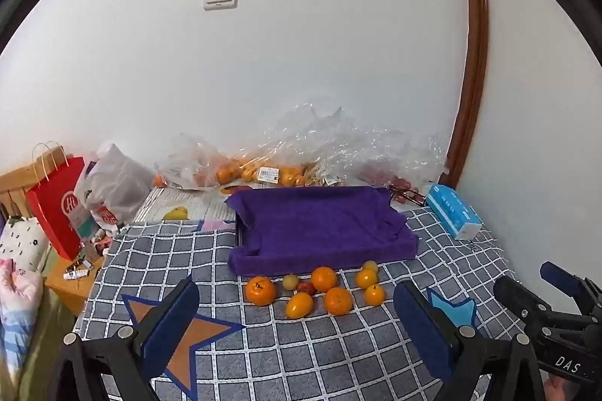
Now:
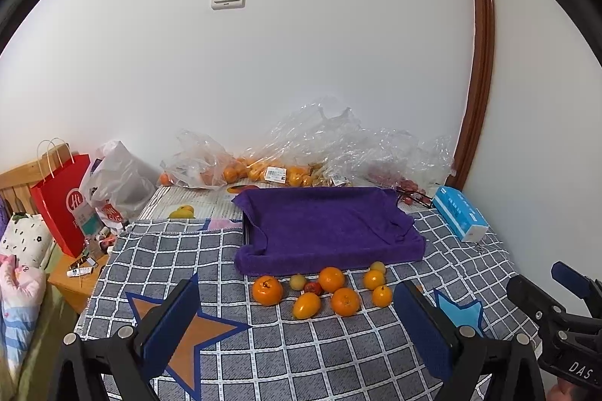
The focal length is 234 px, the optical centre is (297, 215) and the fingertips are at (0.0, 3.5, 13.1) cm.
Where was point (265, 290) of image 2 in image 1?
[258, 290]
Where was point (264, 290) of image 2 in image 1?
[257, 290]
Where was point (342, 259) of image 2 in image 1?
[336, 259]
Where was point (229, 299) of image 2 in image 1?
[223, 300]
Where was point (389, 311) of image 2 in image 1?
[382, 310]
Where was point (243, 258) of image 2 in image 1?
[237, 259]
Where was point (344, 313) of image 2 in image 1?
[336, 312]
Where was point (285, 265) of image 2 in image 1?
[279, 265]
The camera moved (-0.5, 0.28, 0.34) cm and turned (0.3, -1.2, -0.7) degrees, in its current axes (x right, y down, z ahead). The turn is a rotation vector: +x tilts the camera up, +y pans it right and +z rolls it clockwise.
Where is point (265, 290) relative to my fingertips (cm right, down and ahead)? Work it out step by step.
Match in image 1: (258, 290)
Lens distortion: small
With the camera's turn undone = (258, 290) rotated by (-0.3, 1.2, 0.7) degrees = (262, 291)
Shift in x = 262 - 265 = -3 px, too small to triangulate
Depth ~ 30.2 cm
Right of the camera ~ -4.2 cm
Down from the camera ~ 10.0 cm
From the fingertips = (right, down, depth) - fingertips = (-4.2, 10.0, 30.2) - (0.0, 3.5, 13.1) = (-4.2, 6.5, 17.1) cm
If I closed now, would that point be between the fingertips? no
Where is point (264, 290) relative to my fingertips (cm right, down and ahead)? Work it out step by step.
Match in image 1: (257, 290)
Lens distortion: small
With the camera's turn undone = (257, 290) rotated by (-0.3, 1.2, 0.7) degrees = (261, 291)
Shift in x = 261 - 264 = -3 px, too small to triangulate
Depth ~ 30.2 cm
Right of the camera ~ -4.4 cm
Down from the camera ~ 10.0 cm
From the fingertips = (right, down, depth) - fingertips = (-4.4, 10.0, 30.2) - (0.0, 3.5, 13.1) = (-4.4, 6.5, 17.1) cm
If I closed now, would that point be between the fingertips? no
